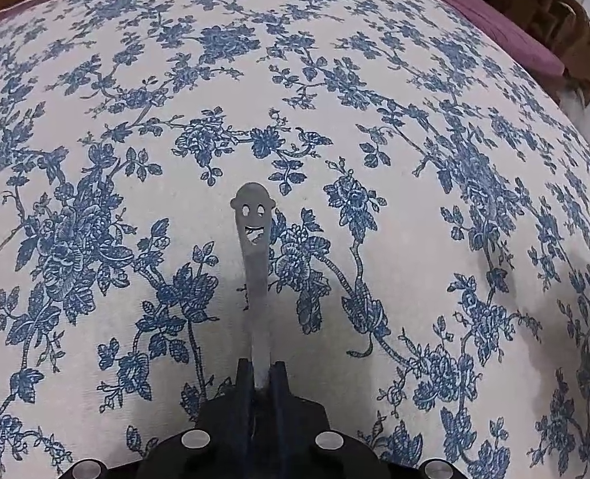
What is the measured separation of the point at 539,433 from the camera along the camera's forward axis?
0.124 m

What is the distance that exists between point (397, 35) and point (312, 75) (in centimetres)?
14.6

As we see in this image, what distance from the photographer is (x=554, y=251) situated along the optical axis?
0.184 metres

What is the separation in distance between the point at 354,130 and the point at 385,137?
2.0 cm

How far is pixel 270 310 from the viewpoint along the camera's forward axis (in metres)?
0.138

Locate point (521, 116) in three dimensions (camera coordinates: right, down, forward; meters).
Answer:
(0.211, -0.120, 0.265)

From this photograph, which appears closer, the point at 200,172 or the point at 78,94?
the point at 200,172

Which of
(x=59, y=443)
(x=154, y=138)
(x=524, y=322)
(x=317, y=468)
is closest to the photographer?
(x=317, y=468)

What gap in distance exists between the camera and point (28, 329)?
0.116 meters

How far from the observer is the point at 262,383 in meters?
0.119

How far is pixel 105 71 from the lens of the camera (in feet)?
0.698

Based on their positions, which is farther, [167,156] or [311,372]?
[167,156]

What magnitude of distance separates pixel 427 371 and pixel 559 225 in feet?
0.538

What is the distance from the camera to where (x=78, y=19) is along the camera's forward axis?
0.888 feet

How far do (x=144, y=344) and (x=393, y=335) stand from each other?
0.333 feet

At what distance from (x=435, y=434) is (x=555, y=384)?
85 mm

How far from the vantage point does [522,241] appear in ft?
0.599

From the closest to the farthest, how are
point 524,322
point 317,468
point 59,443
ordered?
point 317,468
point 59,443
point 524,322

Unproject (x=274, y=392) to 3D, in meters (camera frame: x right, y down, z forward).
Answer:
(-0.006, 0.045, 0.097)

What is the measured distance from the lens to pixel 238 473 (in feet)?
0.215

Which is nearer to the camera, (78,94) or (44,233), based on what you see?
(44,233)

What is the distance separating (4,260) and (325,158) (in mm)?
175

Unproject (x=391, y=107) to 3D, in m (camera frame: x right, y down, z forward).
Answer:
(0.066, -0.091, 0.223)
